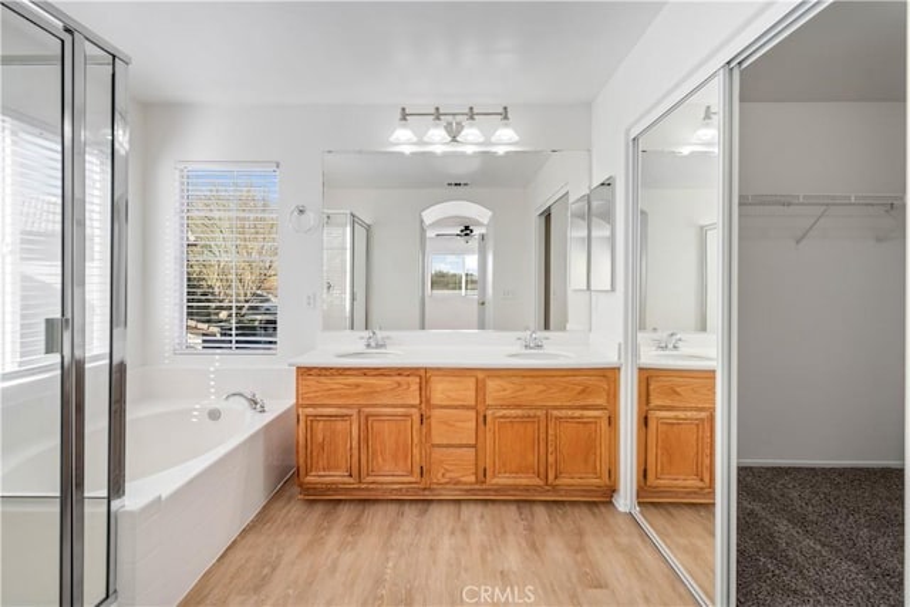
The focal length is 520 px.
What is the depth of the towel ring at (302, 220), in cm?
352.5
